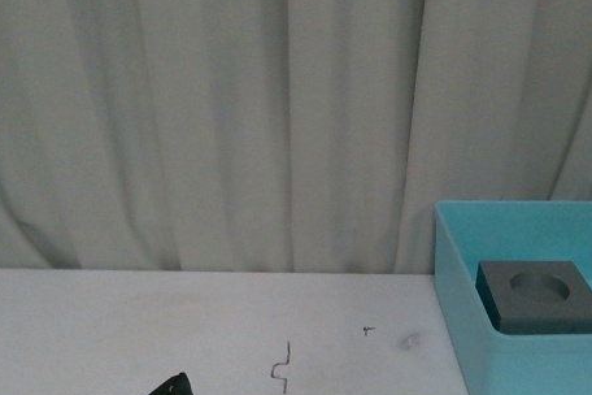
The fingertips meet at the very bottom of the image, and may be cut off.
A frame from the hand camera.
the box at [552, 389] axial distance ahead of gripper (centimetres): 21.9
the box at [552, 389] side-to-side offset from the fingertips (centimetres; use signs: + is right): +15.0
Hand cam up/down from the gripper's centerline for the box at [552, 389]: down
